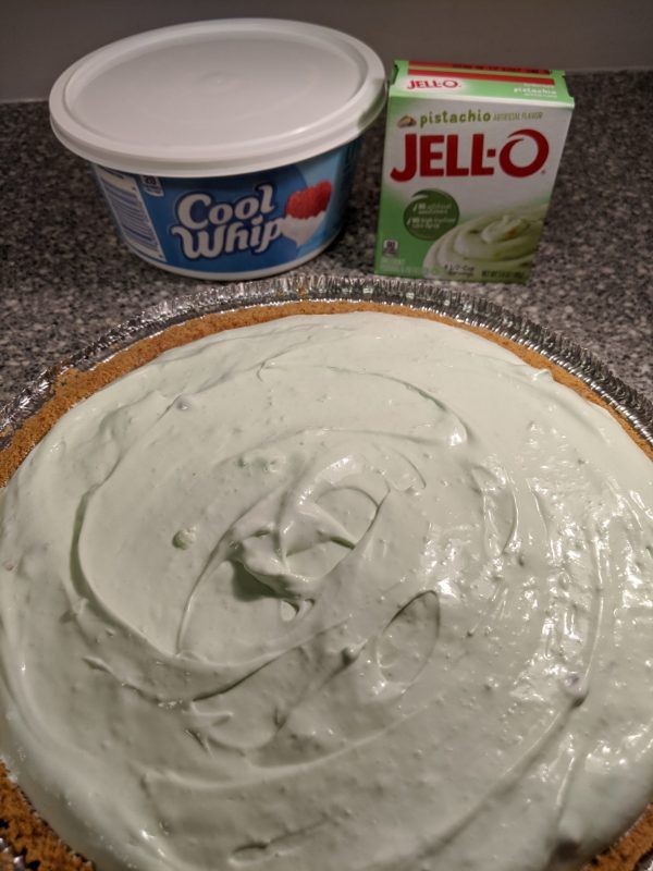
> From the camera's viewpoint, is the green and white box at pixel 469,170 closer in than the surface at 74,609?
nope
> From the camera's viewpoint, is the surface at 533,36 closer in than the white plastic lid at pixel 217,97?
nope
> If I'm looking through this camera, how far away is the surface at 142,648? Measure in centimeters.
33.3cm
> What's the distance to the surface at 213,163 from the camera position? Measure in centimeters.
44.4cm
